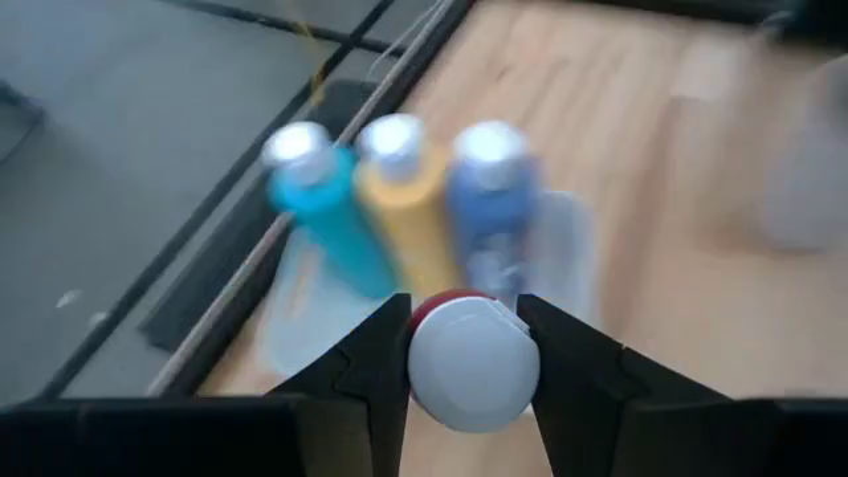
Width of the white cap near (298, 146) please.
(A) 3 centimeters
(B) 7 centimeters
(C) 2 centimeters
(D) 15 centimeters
(A)
